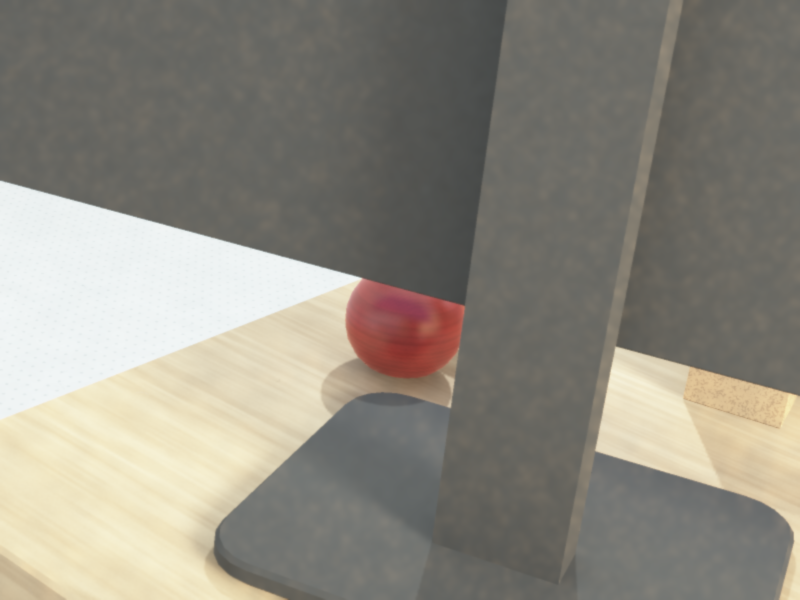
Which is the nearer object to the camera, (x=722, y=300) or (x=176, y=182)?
(x=722, y=300)

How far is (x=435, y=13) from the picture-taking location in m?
0.482

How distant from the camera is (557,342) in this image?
1.570ft

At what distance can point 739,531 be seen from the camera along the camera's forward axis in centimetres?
56.5

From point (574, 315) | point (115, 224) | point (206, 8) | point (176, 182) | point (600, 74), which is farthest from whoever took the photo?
point (115, 224)

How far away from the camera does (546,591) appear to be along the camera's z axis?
0.510 meters

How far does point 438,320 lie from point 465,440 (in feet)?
0.506

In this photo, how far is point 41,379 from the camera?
1.886 m

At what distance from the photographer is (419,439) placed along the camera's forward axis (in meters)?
0.609

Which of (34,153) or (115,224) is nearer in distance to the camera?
(34,153)

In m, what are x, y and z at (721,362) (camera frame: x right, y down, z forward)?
(0.121, 0.024, 0.484)

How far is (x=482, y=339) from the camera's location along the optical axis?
491 millimetres

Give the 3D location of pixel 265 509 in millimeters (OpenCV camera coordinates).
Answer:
(-57, 88, 541)

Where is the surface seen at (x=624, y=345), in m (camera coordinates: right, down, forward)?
(0.087, 0.018, 0.497)

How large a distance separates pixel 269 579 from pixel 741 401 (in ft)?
0.987

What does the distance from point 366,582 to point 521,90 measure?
19.9 centimetres

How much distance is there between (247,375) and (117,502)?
5.29 inches

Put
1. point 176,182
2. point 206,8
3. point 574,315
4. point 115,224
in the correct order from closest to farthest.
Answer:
1. point 574,315
2. point 206,8
3. point 176,182
4. point 115,224

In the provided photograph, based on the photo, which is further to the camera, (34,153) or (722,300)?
(34,153)

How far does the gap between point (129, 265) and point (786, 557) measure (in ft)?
6.150

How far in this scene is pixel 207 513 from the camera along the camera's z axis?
552 mm

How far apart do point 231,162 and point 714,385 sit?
300 millimetres

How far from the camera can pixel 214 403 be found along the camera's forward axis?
0.640 m
